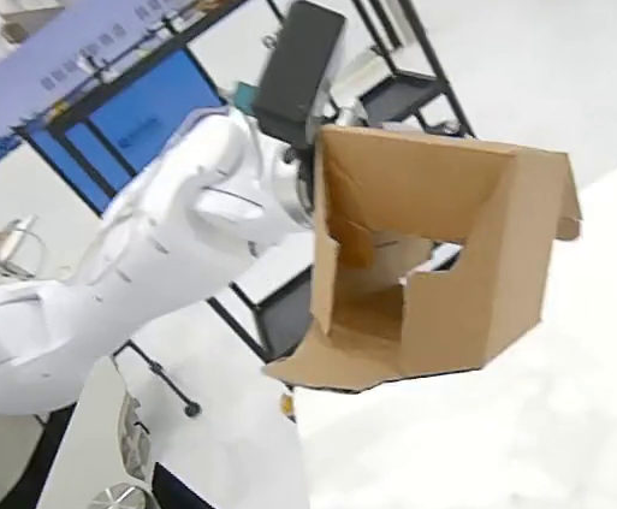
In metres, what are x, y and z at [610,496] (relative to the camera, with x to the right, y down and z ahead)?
(0.223, 0.191, 0.397)

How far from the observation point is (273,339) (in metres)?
1.597

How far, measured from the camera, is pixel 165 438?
2256mm

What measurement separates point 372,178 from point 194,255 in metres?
0.283

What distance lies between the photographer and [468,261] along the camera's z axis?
207 mm

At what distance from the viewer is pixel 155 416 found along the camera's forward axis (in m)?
2.438

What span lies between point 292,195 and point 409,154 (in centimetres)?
21.2

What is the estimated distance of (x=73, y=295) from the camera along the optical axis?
1.767 ft

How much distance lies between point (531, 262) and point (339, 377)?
88 mm

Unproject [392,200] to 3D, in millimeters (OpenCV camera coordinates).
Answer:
(29, -19, 237)

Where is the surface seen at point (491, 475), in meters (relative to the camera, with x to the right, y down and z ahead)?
(0.150, 0.204, 0.483)

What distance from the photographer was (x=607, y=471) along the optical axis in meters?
0.414

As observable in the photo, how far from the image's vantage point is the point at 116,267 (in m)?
0.511

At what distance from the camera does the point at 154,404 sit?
8.307ft

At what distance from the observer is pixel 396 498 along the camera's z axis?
53.0cm
